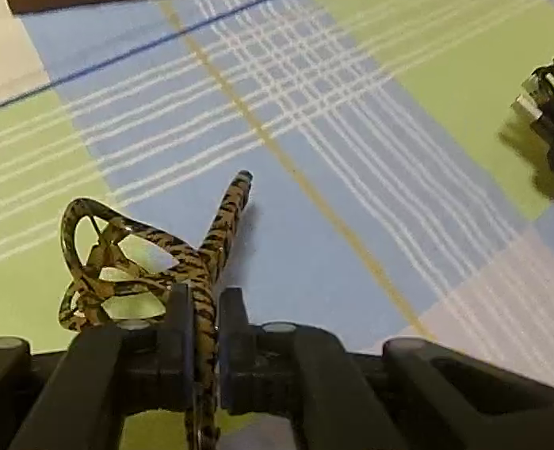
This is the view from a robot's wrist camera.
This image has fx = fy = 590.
(1) Which of these is closer to the viewer: the spot at column 247, row 342 or the spot at column 238, row 164? Reply in plain English.
Solution: Comparing the spot at column 247, row 342 with the spot at column 238, row 164, the nearer to the camera is the spot at column 247, row 342.
(2) checking depth order, the spot at column 366, row 333 or the spot at column 324, row 99 nearer the camera? Reply in plain English.
Solution: Looking at the spot at column 366, row 333 and the spot at column 324, row 99, the camera sits closer to the spot at column 366, row 333.
(3) The spot at column 113, row 262 — depth? Reply in plain English.
Solution: From where the picture was taken, the spot at column 113, row 262 is about 17 centimeters away.
